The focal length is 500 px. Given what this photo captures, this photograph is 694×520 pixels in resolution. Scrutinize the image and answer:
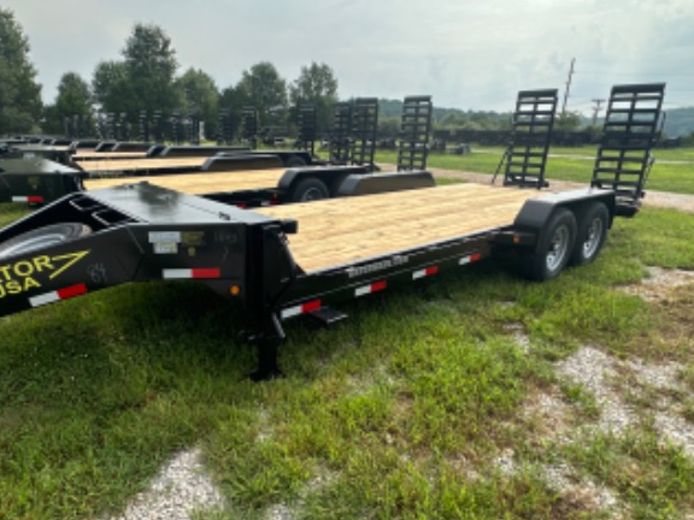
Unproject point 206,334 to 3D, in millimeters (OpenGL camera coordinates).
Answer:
(-1149, -602, -3895)

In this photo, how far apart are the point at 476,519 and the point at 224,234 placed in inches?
76.0

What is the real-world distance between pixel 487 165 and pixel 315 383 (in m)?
20.8

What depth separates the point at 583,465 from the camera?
284 centimetres

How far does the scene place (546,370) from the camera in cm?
384

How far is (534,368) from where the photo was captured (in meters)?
3.85

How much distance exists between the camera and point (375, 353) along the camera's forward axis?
384 centimetres

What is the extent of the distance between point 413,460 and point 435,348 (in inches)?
53.0

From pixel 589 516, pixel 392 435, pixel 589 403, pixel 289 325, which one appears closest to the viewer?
pixel 589 516

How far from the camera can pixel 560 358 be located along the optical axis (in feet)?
13.5

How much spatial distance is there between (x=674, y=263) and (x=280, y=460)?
6367 millimetres

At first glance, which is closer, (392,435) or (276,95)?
(392,435)

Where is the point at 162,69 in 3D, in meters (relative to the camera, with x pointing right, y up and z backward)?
(-20.99, 21.46, -54.27)

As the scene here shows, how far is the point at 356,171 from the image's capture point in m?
8.51

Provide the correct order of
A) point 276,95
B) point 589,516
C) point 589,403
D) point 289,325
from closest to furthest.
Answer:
point 589,516 → point 589,403 → point 289,325 → point 276,95

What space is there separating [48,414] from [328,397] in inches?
67.3

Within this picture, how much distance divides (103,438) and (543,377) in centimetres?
297

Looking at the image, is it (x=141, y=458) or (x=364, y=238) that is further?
(x=364, y=238)

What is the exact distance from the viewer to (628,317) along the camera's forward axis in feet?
16.3

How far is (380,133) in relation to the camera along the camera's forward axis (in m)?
36.4

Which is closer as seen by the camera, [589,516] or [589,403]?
[589,516]

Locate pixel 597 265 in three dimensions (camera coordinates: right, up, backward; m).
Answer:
(3.07, -0.08, -6.73)

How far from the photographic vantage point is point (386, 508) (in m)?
2.31
